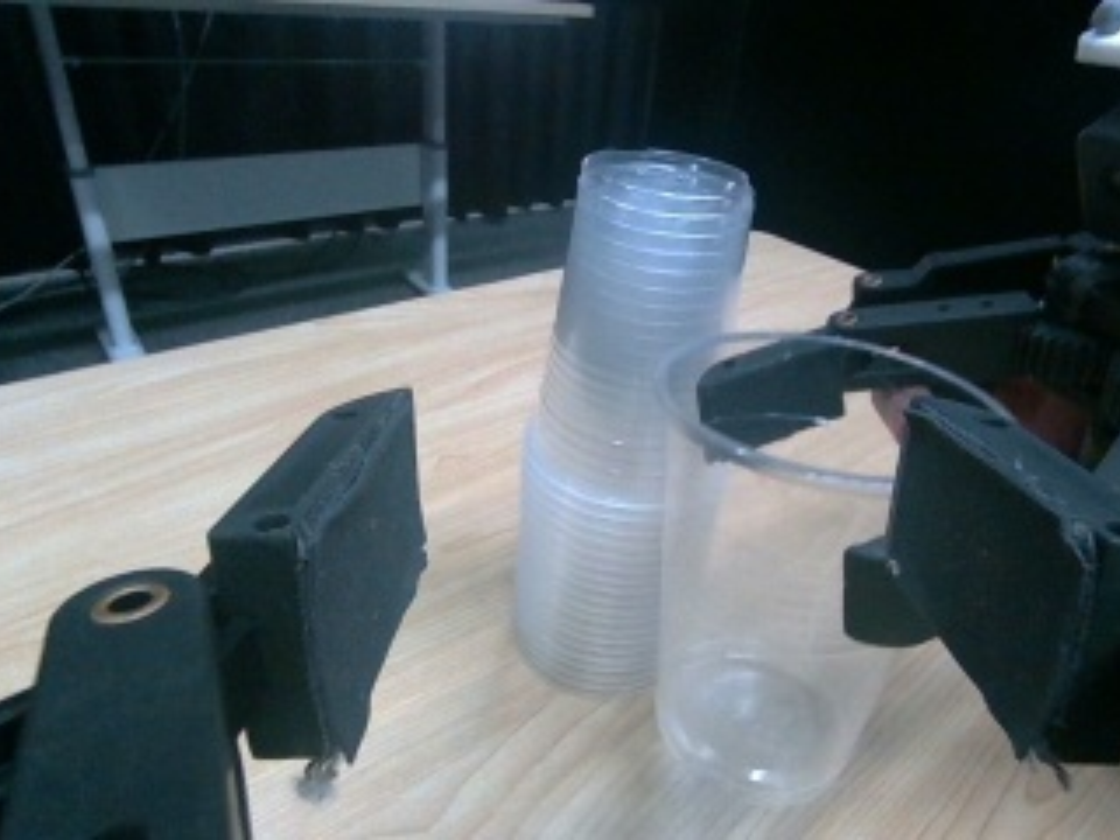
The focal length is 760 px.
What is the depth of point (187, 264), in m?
2.014
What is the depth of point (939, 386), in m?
0.180
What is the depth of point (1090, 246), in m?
0.193
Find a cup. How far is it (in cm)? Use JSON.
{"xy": [771, 680], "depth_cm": 16.1}
